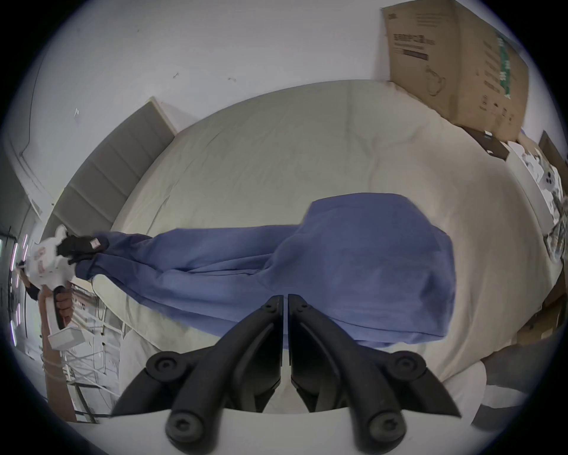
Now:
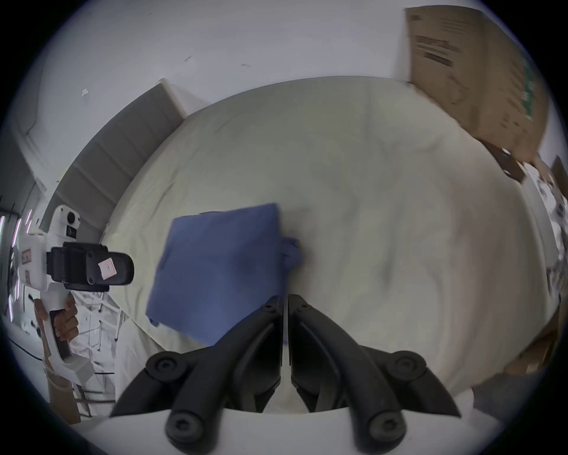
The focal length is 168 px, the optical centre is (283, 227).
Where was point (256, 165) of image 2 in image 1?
[245, 173]
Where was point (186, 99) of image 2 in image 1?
[176, 116]
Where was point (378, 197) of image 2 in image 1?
[362, 190]
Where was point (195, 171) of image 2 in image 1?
[189, 184]
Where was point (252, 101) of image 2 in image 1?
[239, 114]
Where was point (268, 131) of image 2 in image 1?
[255, 141]
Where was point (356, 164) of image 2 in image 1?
[339, 162]
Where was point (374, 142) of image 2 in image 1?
[355, 140]
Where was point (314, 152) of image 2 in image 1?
[299, 156]
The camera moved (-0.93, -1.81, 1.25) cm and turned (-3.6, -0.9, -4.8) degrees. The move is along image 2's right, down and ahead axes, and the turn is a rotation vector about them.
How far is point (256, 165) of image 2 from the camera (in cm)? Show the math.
In image 1: (245, 173)
Lens distortion: small
With the camera's turn undone = (245, 173) rotated by (3.6, 0.9, 4.8) degrees = (252, 158)
Parallax in y = 158 - 165 = -7 px, too small to triangulate
Estimated depth ≈ 33.1 cm
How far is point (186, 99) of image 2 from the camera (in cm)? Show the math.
In image 1: (176, 116)
Lens distortion: too large to triangulate
Estimated depth ≈ 82.5 cm
